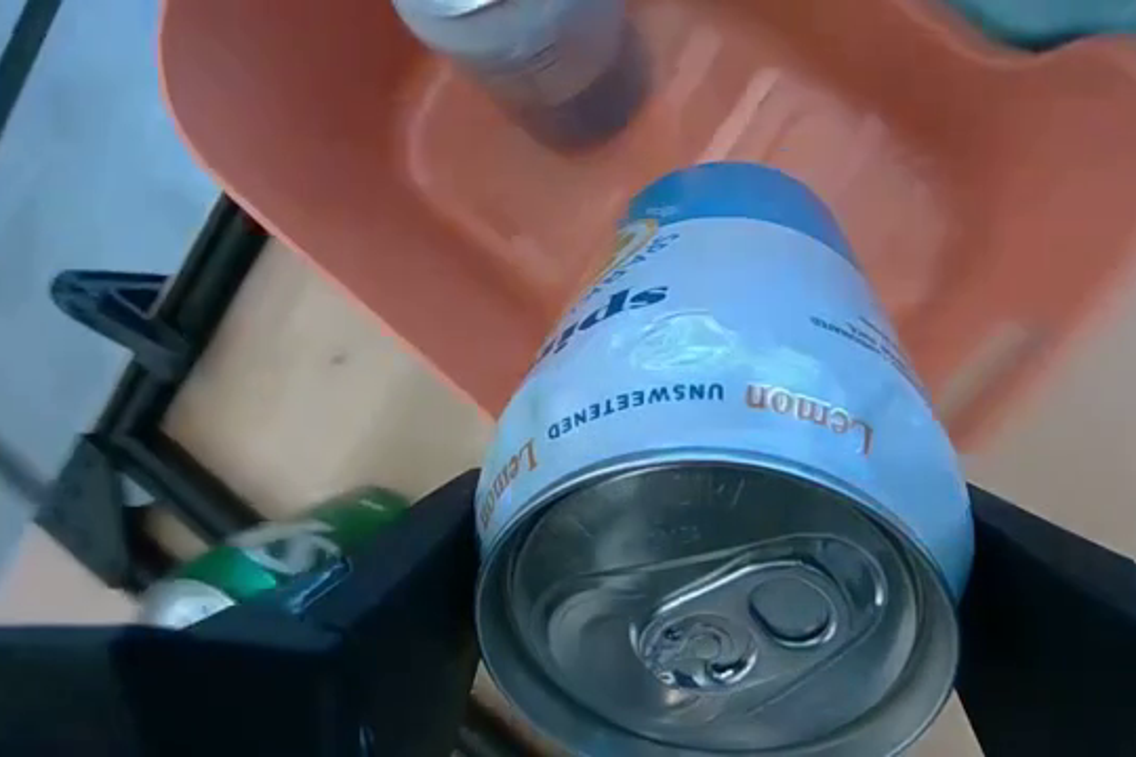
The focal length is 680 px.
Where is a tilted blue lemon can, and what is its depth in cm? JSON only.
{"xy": [728, 455], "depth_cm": 7.1}
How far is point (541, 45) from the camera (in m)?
0.227
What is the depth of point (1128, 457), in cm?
28.4
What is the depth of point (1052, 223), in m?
0.216
